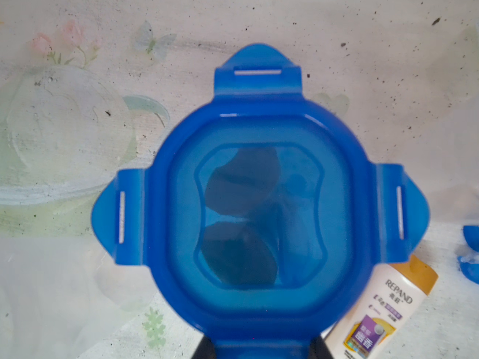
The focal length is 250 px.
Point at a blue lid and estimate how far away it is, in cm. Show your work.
Position in the image: (262, 217)
Edges: (172, 131), (353, 303)
Size in the image = sqrt((353 - 172)^2 + (303 - 131)^2) = 250 px
Real size ≈ 8.6 cm
Depth = focal length * real size / size in the image = 250 * 8.6 / 250 = 8.6 cm
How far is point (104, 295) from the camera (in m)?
0.243
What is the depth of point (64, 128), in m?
0.261
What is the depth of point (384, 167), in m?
0.089
